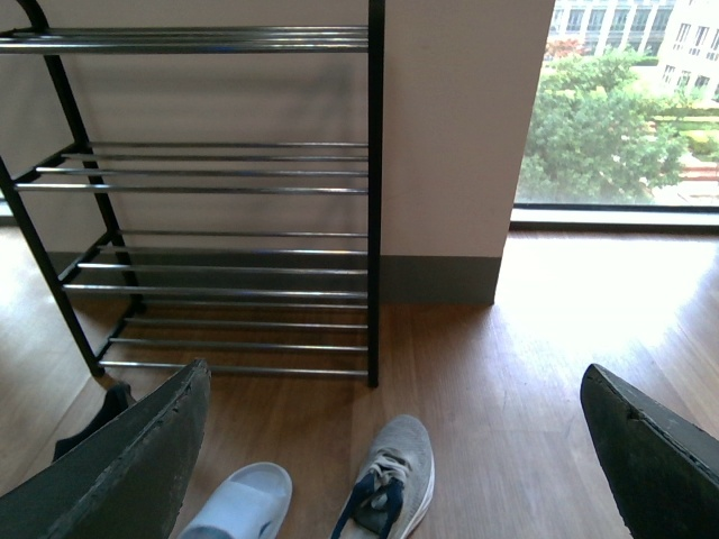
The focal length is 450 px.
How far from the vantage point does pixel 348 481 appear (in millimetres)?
627

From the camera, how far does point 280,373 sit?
76.0 cm

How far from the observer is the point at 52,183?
2.274ft

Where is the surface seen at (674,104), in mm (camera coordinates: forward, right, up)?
(1115, 792, 428)

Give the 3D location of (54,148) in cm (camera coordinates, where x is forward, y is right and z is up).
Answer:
(70.1, -48.3, 20.0)

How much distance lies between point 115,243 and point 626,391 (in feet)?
2.871

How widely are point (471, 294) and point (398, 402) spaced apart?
29.0cm

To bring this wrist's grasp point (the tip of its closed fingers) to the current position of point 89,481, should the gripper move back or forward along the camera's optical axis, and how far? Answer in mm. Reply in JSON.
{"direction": "back", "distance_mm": 37}

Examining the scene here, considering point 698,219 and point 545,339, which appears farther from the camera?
point 698,219

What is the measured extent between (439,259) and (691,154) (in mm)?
858

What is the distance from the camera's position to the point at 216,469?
2.110ft

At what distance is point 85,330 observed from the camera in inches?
33.35

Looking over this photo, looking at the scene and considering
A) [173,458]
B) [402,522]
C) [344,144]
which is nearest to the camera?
[173,458]

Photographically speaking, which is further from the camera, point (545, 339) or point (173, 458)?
point (545, 339)

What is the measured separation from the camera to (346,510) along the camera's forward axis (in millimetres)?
537

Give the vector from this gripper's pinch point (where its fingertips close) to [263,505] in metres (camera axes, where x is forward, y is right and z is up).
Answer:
(0.447, -0.127, -0.262)

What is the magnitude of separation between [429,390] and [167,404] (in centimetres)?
71.1

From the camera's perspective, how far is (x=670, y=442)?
0.242 ft

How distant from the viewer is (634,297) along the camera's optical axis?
0.982m

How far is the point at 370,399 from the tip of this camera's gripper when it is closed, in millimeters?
667

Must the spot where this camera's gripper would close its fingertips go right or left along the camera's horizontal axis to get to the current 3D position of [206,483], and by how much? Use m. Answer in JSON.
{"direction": "left", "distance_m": 0.224}

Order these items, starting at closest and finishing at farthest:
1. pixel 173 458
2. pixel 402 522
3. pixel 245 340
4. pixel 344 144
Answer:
pixel 173 458, pixel 402 522, pixel 344 144, pixel 245 340

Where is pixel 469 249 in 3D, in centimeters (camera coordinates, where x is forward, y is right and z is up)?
(81.8, 19.9, 4.6)

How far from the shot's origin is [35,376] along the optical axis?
77.4cm

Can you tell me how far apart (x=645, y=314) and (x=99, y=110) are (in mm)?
1076

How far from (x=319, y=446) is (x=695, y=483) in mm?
655

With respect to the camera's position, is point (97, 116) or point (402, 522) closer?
point (402, 522)
